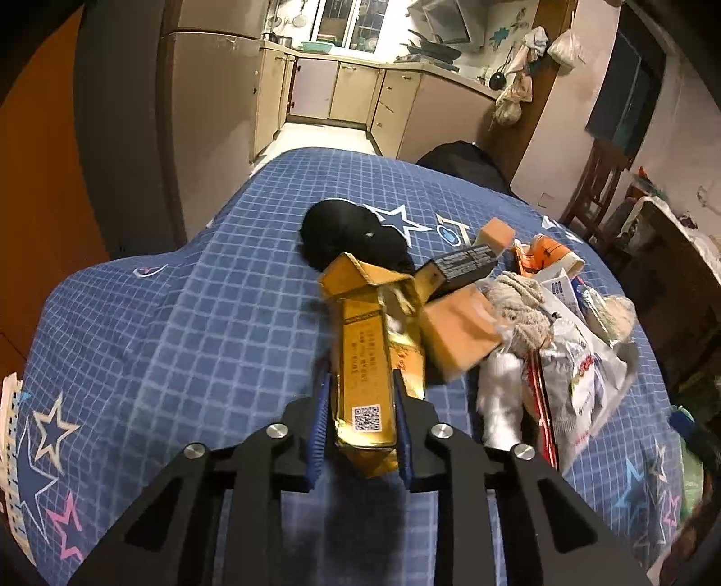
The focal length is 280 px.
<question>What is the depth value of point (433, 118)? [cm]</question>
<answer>121.5 cm or so.</answer>
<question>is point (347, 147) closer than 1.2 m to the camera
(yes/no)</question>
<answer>no</answer>
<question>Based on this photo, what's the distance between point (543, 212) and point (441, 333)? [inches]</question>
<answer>They're about 68.4 in apart.</answer>
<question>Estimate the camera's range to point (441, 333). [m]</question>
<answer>It's 0.156 m away.</answer>
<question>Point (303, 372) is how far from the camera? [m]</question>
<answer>The camera is 0.169 m from point (303, 372).</answer>
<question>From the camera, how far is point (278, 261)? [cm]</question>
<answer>Maybe 22.5 cm.</answer>
